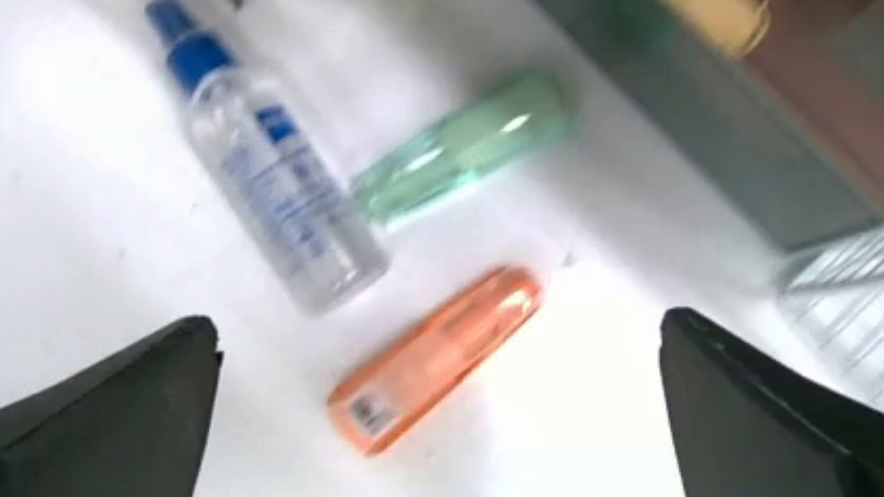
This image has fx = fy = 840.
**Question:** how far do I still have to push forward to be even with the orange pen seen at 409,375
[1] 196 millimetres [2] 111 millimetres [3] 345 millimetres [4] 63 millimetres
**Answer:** 4

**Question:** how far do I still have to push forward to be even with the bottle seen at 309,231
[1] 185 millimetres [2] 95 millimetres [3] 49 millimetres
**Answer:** 2

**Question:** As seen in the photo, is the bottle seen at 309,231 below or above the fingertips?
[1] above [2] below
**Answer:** 1

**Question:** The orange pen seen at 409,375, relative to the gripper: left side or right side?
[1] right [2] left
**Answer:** 2

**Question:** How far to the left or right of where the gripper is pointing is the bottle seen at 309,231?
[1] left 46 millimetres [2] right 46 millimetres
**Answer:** 1

